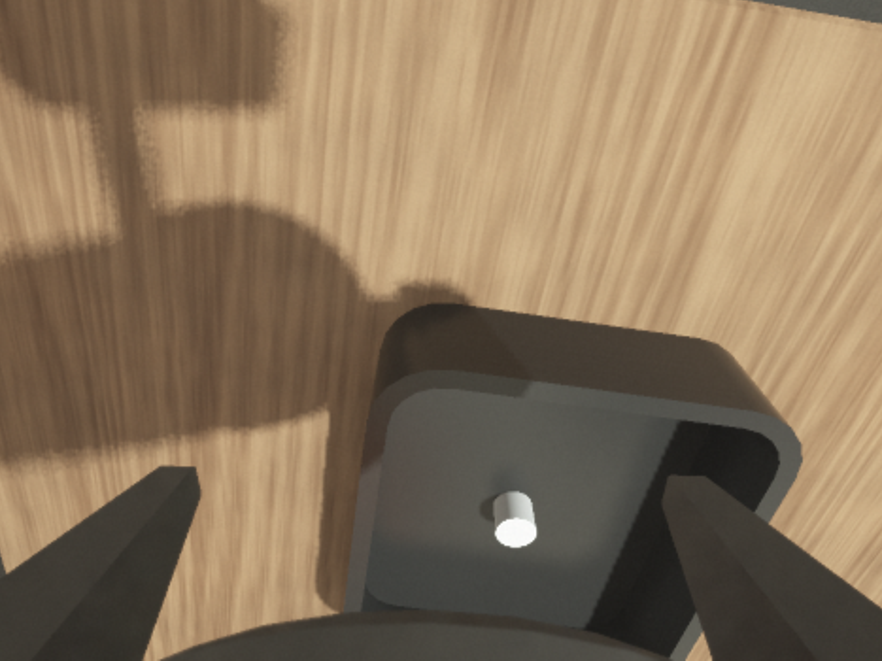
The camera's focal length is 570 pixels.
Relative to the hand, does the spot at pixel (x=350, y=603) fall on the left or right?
left

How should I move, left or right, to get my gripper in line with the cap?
right

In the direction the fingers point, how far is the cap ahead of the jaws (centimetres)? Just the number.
7.7

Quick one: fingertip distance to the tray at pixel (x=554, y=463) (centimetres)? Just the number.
12.7

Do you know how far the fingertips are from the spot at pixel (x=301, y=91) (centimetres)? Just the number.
11.5

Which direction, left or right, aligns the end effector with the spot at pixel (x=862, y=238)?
right

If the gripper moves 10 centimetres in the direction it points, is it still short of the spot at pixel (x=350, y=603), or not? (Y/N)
N

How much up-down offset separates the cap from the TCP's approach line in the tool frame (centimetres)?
9.1 down

